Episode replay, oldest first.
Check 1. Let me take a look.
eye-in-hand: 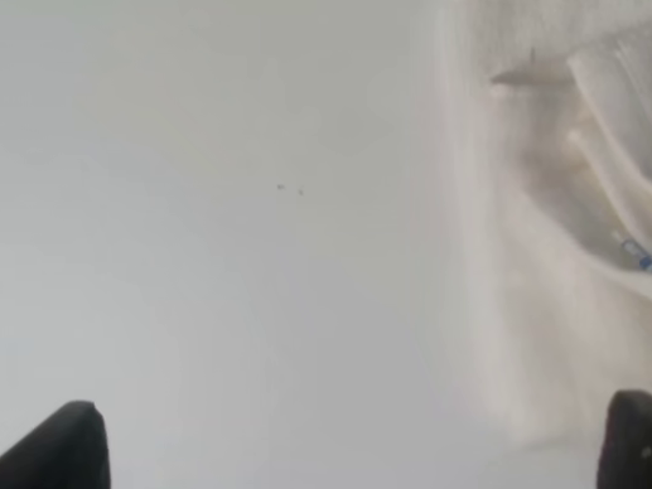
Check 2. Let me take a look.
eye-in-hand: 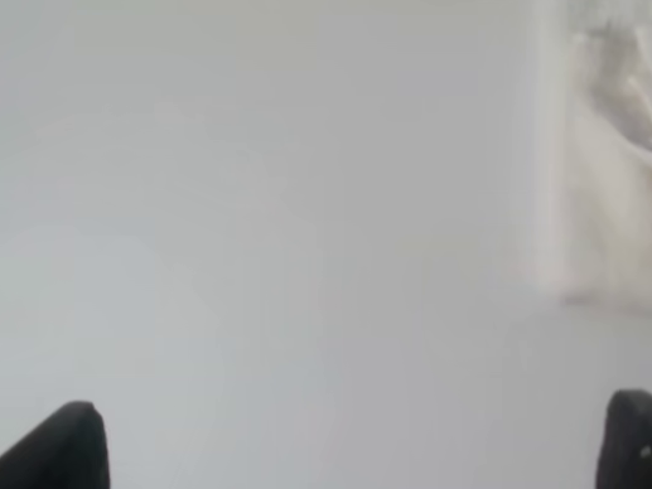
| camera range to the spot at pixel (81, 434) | 11.1 cm |
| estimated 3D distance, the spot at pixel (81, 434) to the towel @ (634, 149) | 34.1 cm |
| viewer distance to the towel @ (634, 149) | 38.4 cm |
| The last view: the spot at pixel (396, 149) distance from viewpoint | 41.8 cm |
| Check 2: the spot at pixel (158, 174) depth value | 43.5 cm |
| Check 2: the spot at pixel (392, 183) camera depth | 41.5 cm |
